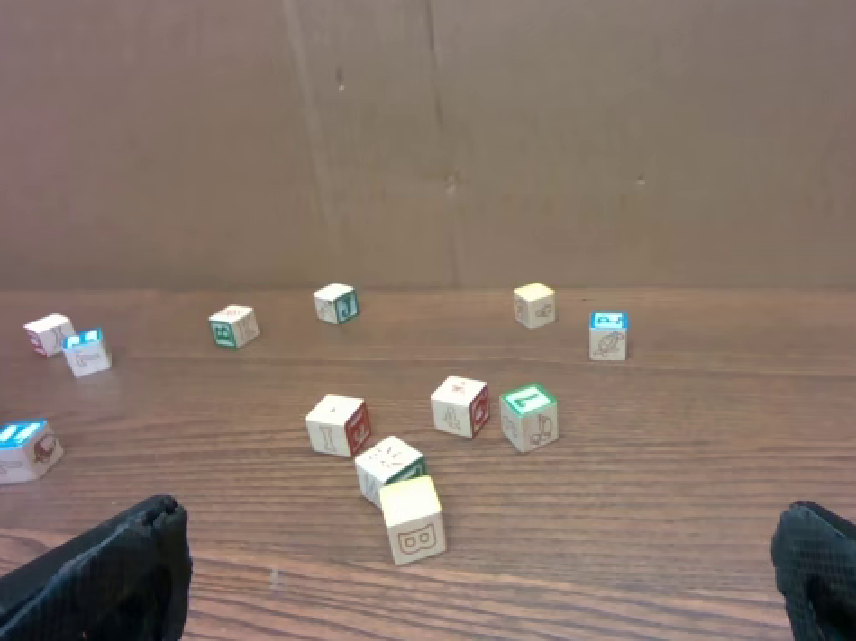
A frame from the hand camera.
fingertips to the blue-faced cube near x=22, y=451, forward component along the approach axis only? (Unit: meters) 0.24
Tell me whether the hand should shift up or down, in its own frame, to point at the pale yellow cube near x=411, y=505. down
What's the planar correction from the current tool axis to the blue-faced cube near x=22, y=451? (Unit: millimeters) 323 left and 176 down
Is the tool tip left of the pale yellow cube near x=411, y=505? no
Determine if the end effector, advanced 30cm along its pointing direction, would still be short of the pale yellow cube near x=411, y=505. no
